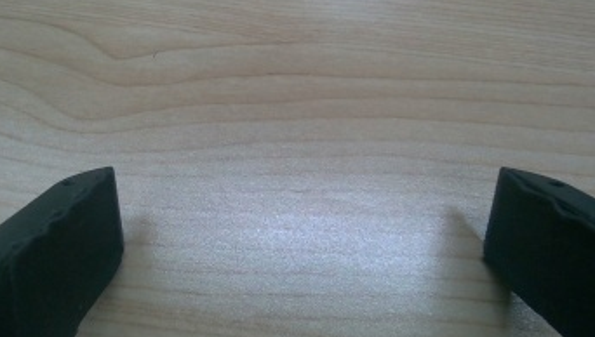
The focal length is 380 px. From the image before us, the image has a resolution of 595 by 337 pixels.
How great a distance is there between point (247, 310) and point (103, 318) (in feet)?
0.114

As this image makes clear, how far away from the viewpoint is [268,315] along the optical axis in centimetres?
9.1

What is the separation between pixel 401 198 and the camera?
0.348 feet

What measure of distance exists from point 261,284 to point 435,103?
76 mm

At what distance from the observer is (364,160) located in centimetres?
11.0

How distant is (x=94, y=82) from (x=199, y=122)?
1.50 inches

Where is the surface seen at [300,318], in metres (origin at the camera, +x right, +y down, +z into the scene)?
(0.000, 0.036, 0.091)

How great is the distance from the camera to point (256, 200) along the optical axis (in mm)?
103

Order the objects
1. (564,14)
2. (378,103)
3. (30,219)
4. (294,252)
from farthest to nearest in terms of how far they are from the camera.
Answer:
(564,14)
(378,103)
(294,252)
(30,219)

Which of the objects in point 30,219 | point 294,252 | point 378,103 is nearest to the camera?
point 30,219

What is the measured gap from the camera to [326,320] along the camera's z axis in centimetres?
9.1

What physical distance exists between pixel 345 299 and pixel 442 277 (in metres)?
0.025

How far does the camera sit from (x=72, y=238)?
0.214 feet

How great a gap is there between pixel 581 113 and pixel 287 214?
0.316 ft

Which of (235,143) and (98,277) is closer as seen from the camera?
(98,277)

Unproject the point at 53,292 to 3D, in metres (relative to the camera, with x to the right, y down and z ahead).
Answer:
(-0.041, 0.021, 0.061)

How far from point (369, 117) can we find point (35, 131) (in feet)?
0.331

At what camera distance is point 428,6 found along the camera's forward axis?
13.8cm

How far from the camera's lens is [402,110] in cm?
11.8

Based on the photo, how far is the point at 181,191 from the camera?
0.102m

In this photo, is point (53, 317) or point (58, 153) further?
point (58, 153)

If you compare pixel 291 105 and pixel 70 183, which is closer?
pixel 70 183

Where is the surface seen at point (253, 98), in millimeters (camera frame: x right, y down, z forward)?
(-14, -22, 117)
